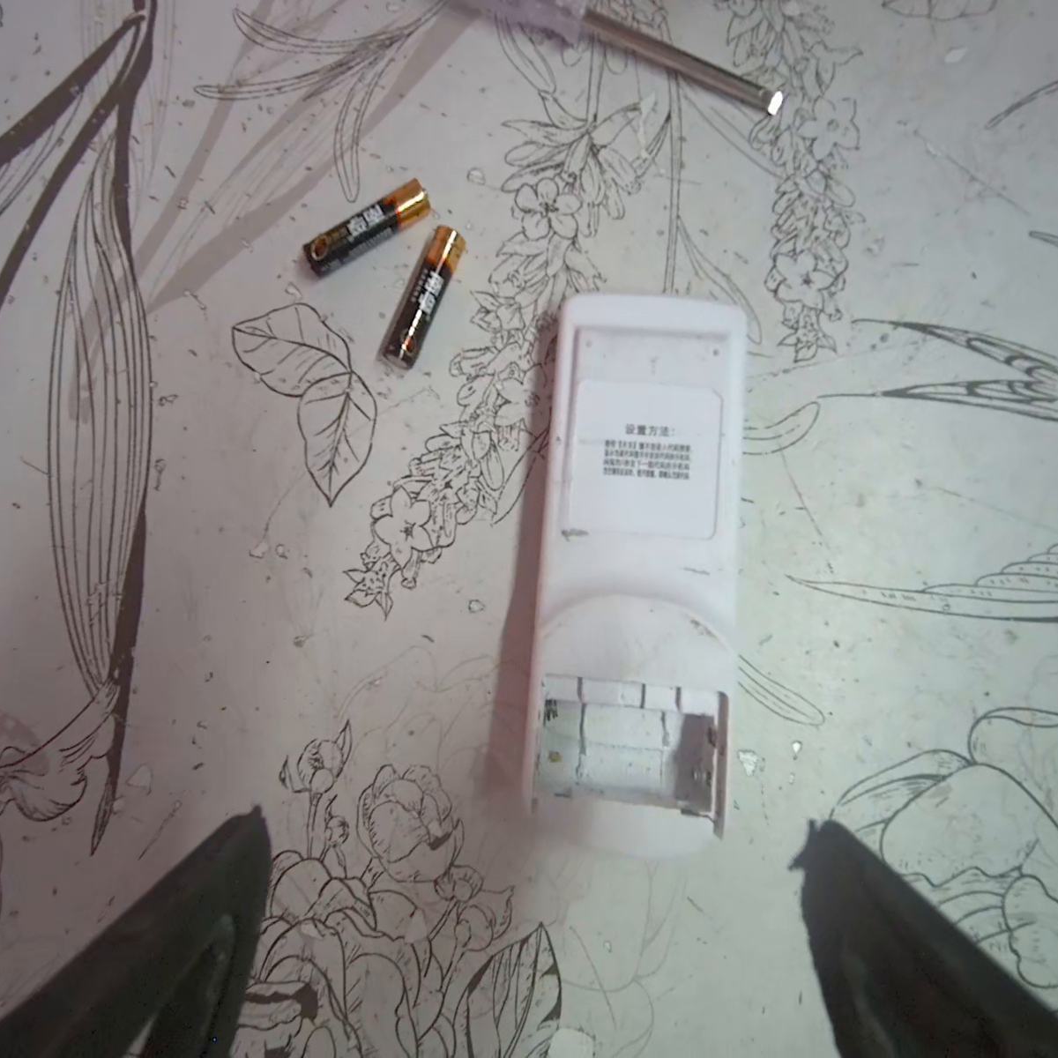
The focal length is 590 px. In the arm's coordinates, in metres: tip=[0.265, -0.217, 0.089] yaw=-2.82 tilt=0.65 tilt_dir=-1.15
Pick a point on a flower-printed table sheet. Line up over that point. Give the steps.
Flower-printed table sheet: pixel (125, 556)
Spot straight below the gripper: (543, 763)
Offset right in the image ~ -0.132 m
Offset up in the image ~ 0.057 m
Image right, in the arm's axes = (cos(yaw), sin(yaw)) = (cos(-2.82), sin(-2.82)) = (-0.949, -0.316)
Image up, in the arm's axes = (-sin(yaw), cos(yaw)) = (0.316, -0.949)
Move = offset right * image right + offset up * image up = -0.132 * (-0.949, -0.316) + 0.057 * (0.316, -0.949) = (0.143, -0.012) m
Goal = tip + move = (0.265, -0.217) + (0.143, -0.012) = (0.408, -0.229) m
Distance to move = sqrt(0.143**2 + (-0.012)**2) = 0.144 m
Lined up to begin with (within 0.02 m)? 0.144 >= 0.02, so no
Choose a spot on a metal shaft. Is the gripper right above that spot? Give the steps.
Metal shaft: pixel (625, 41)
Spot straight below the gripper: (543, 763)
Offset right in the image ~ 0.030 m
Offset up in the image ~ 0.220 m
Image right, in the arm's axes = (cos(yaw), sin(yaw)) = (cos(-2.82), sin(-2.82)) = (-0.949, -0.316)
Image up, in the arm's axes = (-sin(yaw), cos(yaw)) = (0.316, -0.949)
Move = offset right * image right + offset up * image up = 0.030 * (-0.949, -0.316) + 0.220 * (0.316, -0.949) = (0.041, -0.218) m
Goal = tip + move = (0.265, -0.217) + (0.041, -0.218) = (0.306, -0.435) m
Distance to move = sqrt(0.041**2 + (-0.218)**2) = 0.222 m
Lined up (within 0.02 m)? 0.222 >= 0.02, so no
